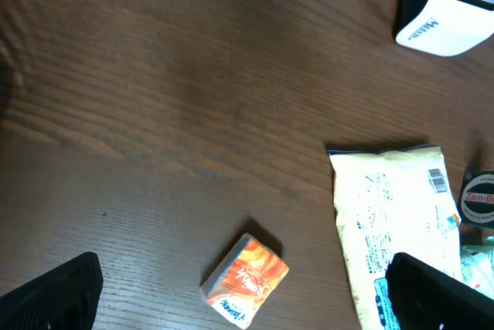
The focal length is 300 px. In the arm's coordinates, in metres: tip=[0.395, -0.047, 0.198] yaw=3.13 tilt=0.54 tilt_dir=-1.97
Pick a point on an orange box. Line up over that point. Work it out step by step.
Orange box: at (251, 271)
Spot straight below the gripper: (194, 207)
Error right in the image: about 0.051 m
Error up in the image: about -0.058 m
Image right, in the arm's axes = (cos(yaw), sin(yaw)) = (cos(3.13), sin(3.13)) = (-1.000, 0.012)
Image up, in the arm's axes = (-sin(yaw), cos(yaw)) = (-0.012, -1.000)
Move = error right * image right + error up * image up = 0.051 * (-1.000, 0.012) + (-0.058) * (-0.012, -1.000) = (-0.050, 0.059) m
Goal = tip + move = (0.395, -0.047) + (-0.050, 0.059) = (0.345, 0.012) m
Distance to move = sqrt((-0.050)^2 + 0.059^2) = 0.077 m
Already lined up (within 0.02 m)? 0.077 >= 0.02, so no
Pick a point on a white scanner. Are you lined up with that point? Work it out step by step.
White scanner: at (444, 26)
Spot straight below the gripper: (194, 207)
Error right in the image: about 0.245 m
Error up in the image: about 0.186 m
Image right, in the arm's axes = (cos(yaw), sin(yaw)) = (cos(3.13), sin(3.13)) = (-1.000, 0.012)
Image up, in the arm's axes = (-sin(yaw), cos(yaw)) = (-0.012, -1.000)
Move = error right * image right + error up * image up = 0.245 * (-1.000, 0.012) + 0.186 * (-0.012, -1.000) = (-0.247, -0.183) m
Goal = tip + move = (0.395, -0.047) + (-0.247, -0.183) = (0.148, -0.230) m
Distance to move = sqrt((-0.247)^2 + (-0.183)^2) = 0.307 m
Lined up (within 0.02 m)? 0.307 >= 0.02, so no
